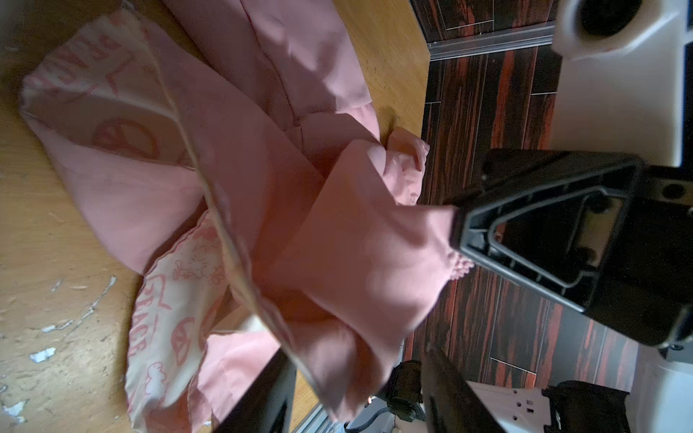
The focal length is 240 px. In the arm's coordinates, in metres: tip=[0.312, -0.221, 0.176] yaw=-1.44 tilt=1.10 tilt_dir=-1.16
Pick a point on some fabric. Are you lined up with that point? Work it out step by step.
Fabric: pixel (285, 114)
Going straight down, the gripper lands at: (151, 278)
Error right in the picture: about 0.104 m
Error up in the picture: about 0.111 m
Picture right, in the arm's axes = (cos(yaw), sin(yaw)) = (cos(-1.44), sin(-1.44)) = (0.130, -0.991)
Picture up, in the arm's axes = (-sin(yaw), cos(yaw)) = (0.991, 0.130)
Move = error right * picture right + error up * picture up = 0.104 * (0.130, -0.991) + 0.111 * (0.991, 0.130) = (0.124, -0.089) m
Goal = tip + move = (0.312, -0.221) + (0.124, -0.089) = (0.436, -0.310) m
Length of the move = sqrt(0.124^2 + (-0.089)^2) = 0.153 m
Lined up (within 0.02 m)? 0.153 >= 0.02, so no
